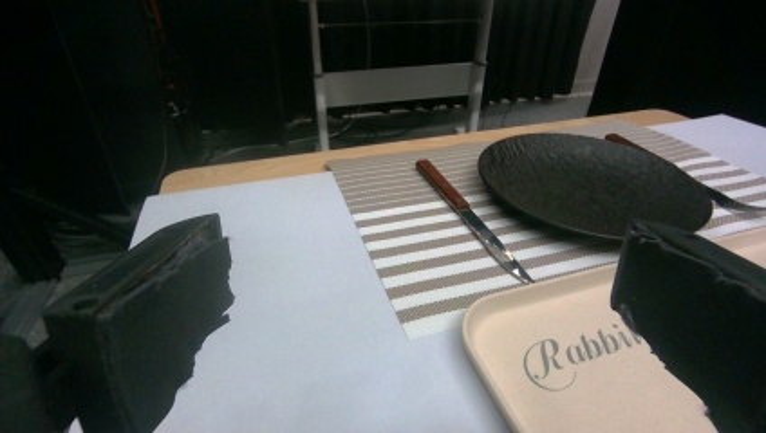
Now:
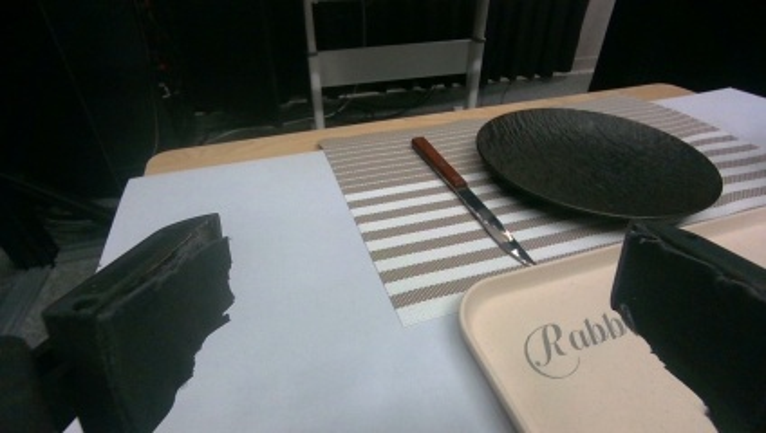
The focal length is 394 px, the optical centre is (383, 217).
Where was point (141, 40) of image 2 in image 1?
[154, 62]
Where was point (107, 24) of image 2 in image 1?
[122, 46]
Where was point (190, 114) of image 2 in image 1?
[197, 132]
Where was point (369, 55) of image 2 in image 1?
[373, 77]
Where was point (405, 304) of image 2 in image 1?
[410, 318]
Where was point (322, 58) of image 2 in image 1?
[328, 80]
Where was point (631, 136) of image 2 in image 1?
[626, 160]
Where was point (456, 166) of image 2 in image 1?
[458, 188]
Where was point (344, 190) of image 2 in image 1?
[351, 209]
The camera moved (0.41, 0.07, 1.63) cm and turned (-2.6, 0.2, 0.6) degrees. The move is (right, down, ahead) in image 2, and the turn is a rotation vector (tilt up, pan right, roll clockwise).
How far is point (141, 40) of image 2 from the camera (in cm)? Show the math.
Same point in image 1: (154, 62)
Lens distortion: small
Without the rotation = (154, 62) rotated by (2.6, -0.2, -0.6) degrees = (146, 43)
Parallax in x = 146 − 141 = 5 px, too small to triangulate
Depth by eye ≈ 114.6 cm
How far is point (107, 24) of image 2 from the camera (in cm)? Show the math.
Same point in image 1: (122, 46)
Lens distortion: small
Without the rotation = (122, 46) rotated by (2.6, -0.2, -0.6) degrees = (113, 27)
Parallax in x = 113 − 107 = 6 px, too small to triangulate
Depth by eye ≈ 106.7 cm
